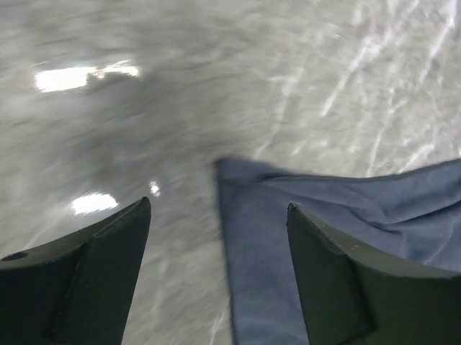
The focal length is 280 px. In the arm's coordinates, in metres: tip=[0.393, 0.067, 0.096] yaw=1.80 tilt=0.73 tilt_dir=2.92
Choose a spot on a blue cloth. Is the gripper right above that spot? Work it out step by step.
Blue cloth: pixel (405, 215)
Spot straight below the gripper: (185, 173)
Offset right in the picture ≈ 0.252 m
Offset up in the picture ≈ -0.066 m
Picture right, in the arm's axes = (cos(yaw), sin(yaw)) = (cos(1.80), sin(1.80)) = (-0.227, 0.974)
Picture up, in the arm's axes = (-sin(yaw), cos(yaw)) = (-0.974, -0.227)
Move = offset right · picture right + offset up · picture up = 0.252 · (-0.227, 0.974) + (-0.066) · (-0.974, -0.227) = (0.007, 0.260) m
New position = tip + move = (0.393, 0.067) + (0.007, 0.260) = (0.400, 0.327) m
Distance to move = √(0.007² + 0.260²) = 0.260 m
Lined up (within 0.02 m)? 0.260 ≥ 0.02, so no
